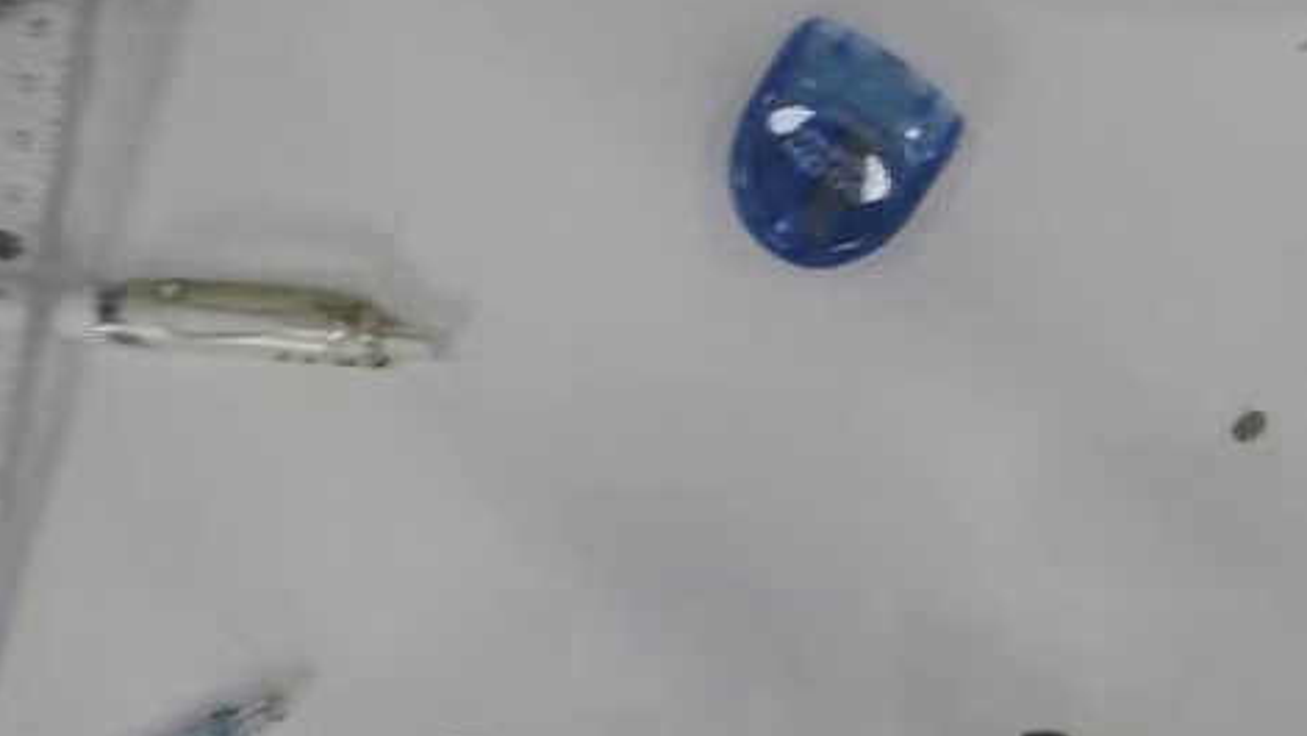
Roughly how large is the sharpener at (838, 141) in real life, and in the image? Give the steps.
True size ≈ 4.3 cm
Endpoints: (765, 249), (899, 55)
Apparent size = √((899 - 765)² + (249 - 55)²) = 236 px
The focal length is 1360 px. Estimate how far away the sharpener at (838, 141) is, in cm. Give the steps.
Distance from the camera = focal length · true size / apparent size = 1360 · 4.3 / 236 = 24.8 cm
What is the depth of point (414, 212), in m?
0.27
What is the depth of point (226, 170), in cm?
26.7
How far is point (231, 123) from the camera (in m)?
0.27
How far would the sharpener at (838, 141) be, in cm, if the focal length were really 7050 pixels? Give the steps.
Distance from the camera = focal length · true size / apparent size = 7050 · 4.3 / 236 = 128.5 cm
